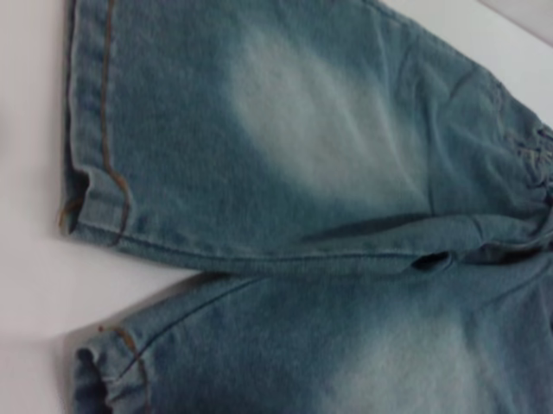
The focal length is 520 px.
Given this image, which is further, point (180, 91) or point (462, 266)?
point (462, 266)

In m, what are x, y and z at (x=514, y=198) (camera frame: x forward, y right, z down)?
(0.456, 0.209, -0.009)

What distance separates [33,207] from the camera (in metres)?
0.182

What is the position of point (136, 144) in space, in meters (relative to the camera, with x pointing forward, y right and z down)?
(0.214, -0.054, -0.026)

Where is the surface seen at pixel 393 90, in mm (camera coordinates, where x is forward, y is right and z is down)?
(373, 87, -84)

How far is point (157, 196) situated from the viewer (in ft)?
0.691

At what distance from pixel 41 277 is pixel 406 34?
330mm

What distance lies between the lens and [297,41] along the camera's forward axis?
0.314 metres

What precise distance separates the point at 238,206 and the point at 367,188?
0.105 metres

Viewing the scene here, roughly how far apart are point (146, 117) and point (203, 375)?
0.108 meters

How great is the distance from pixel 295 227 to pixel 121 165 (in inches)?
3.79

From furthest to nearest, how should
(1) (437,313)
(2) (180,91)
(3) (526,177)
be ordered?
1. (3) (526,177)
2. (1) (437,313)
3. (2) (180,91)

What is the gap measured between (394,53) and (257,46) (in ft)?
0.464

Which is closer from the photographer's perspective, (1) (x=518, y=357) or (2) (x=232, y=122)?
(2) (x=232, y=122)

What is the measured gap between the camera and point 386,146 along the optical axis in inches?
13.60

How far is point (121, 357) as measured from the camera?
17.5 centimetres

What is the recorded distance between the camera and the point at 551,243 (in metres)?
0.460

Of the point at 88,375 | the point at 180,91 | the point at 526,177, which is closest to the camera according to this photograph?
the point at 88,375

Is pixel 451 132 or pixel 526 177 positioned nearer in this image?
pixel 451 132

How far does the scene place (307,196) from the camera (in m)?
0.278

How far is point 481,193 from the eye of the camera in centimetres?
42.3

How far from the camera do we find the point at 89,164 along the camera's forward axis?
19.4 centimetres

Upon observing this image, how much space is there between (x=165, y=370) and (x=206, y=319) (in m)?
0.027
